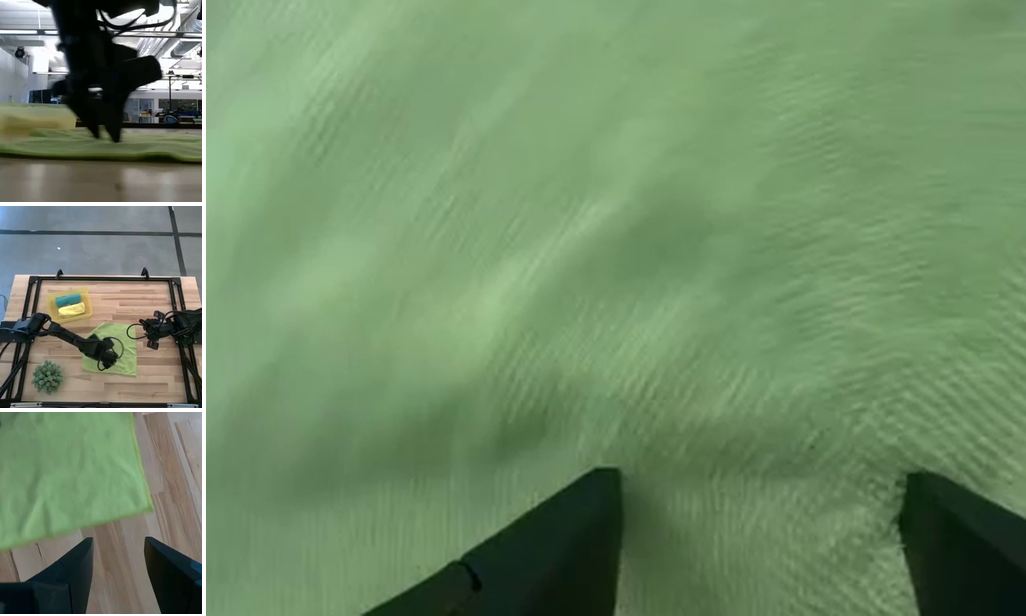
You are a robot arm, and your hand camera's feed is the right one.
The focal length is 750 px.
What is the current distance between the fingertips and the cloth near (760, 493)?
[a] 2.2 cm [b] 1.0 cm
b

